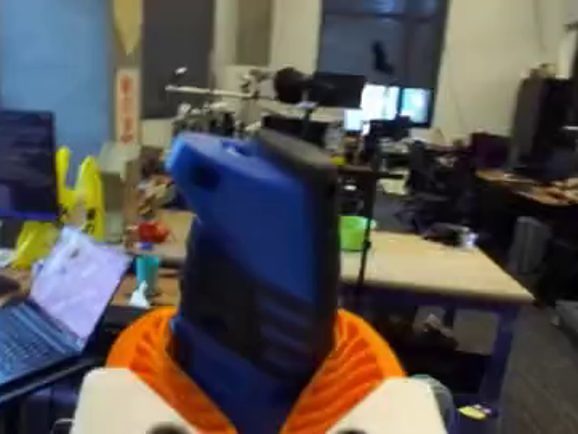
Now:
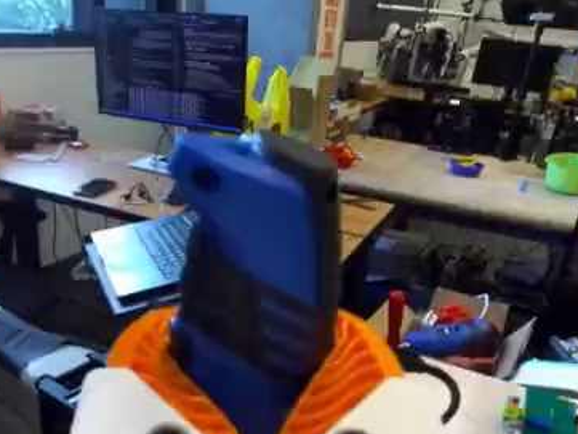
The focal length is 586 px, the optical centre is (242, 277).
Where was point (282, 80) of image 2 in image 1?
[92, 168]
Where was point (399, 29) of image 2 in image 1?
[189, 109]
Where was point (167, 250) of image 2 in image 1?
[2, 347]
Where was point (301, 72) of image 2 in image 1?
[107, 157]
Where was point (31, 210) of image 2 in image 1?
out of view
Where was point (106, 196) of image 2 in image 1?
out of view
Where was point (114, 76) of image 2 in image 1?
out of view
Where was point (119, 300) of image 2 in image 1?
out of view
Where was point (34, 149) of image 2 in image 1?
out of view
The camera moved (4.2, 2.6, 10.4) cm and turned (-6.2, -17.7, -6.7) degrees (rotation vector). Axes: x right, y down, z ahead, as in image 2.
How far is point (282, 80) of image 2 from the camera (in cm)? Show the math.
Match in image 1: (92, 168)
Lens distortion: small
Without the rotation = (92, 168) rotated by (6.2, 17.7, 6.7) degrees = (292, 98)
Disparity in y = 98 − 80 = 18 px
Pixels from centre = 98 − 277 = -179 px
Depth = (focal length × move down − pixels from centre × move ahead) / disparity = (586 × 2.6 − (-179) × 10.4) / 18 = (1523.6 − (-1861.6)) / 18 = 3385.2 / 18 = 188.1 cm
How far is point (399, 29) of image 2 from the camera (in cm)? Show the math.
Match in image 1: (189, 109)
Lens distortion: small
Without the rotation = (189, 109) rotated by (6.2, 17.7, 6.7) degrees = (399, 38)
Disparity in y = 38 − 29 = 9 px, too small to triangulate
Depth by eye ≈ 460.5 cm
